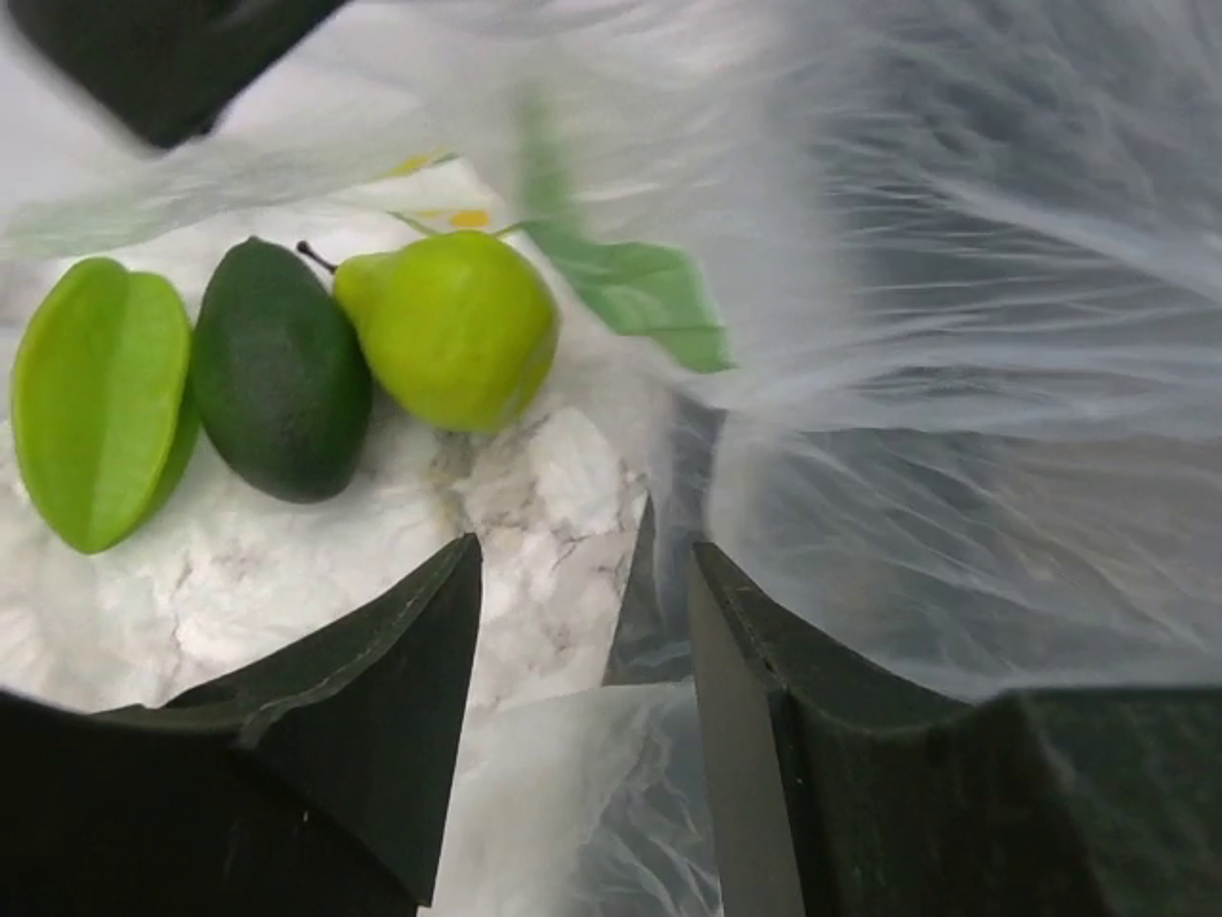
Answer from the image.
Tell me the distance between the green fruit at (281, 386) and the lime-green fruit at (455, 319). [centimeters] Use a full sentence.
A straight line from the green fruit at (281, 386) to the lime-green fruit at (455, 319) would be 6.3 centimeters long.

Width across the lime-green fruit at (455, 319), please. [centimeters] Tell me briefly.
In reality, the lime-green fruit at (455, 319) is 6.5 centimeters wide.

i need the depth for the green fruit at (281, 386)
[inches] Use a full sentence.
The green fruit at (281, 386) is at a depth of 9.6 inches.

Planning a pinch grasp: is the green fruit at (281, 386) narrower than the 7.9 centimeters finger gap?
yes

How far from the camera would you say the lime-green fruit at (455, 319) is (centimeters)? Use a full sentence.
The lime-green fruit at (455, 319) appears at a camera distance of 23.5 centimeters.

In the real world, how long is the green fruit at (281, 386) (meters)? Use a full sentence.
End to end, the green fruit at (281, 386) spans about 0.092 meters.

